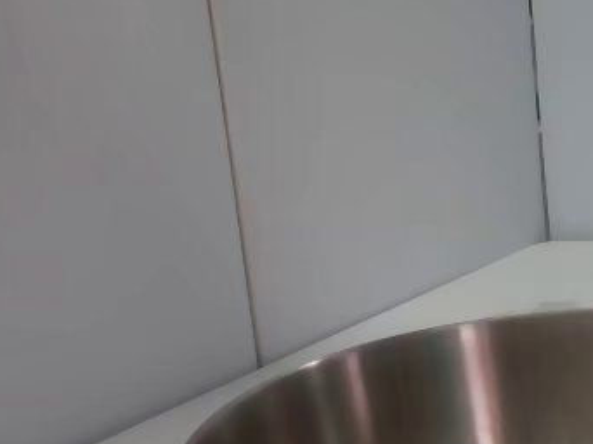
Report the depth value at the point at (118,188).
Answer: 61.2 centimetres
Report the depth value at the point at (330,139).
Answer: 74.4 centimetres
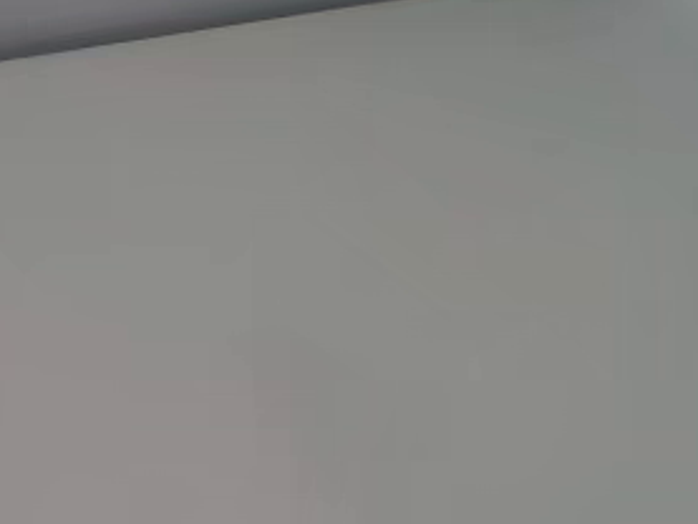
Report the depth value at the point at (109,253).
Answer: 36.8 centimetres
Report the depth value at the point at (598,452).
Answer: 37.2 centimetres
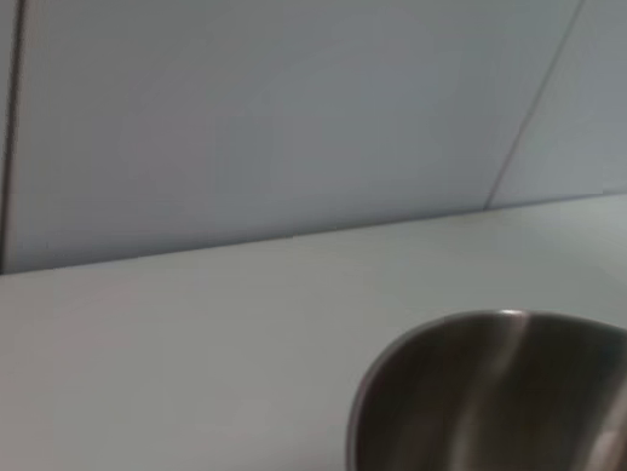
Report the depth value at the point at (478,102).
Answer: 54.2 centimetres
Report the depth value at the point at (479,130).
Answer: 56.0 centimetres
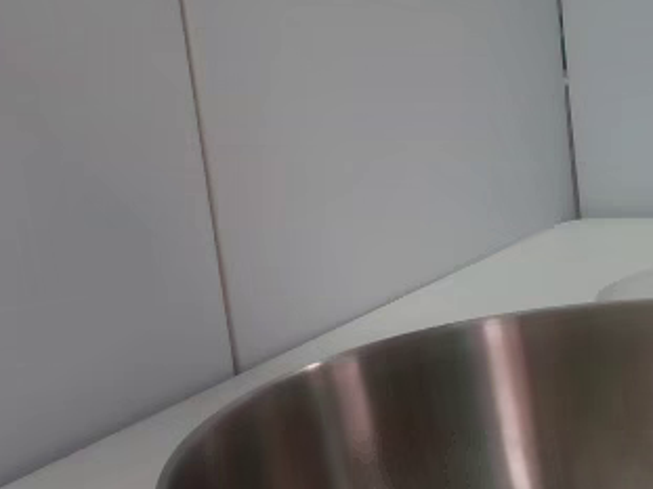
Report the depth value at the point at (347,145).
Answer: 77.3 centimetres
Report the depth value at the point at (345,305).
Answer: 77.5 centimetres
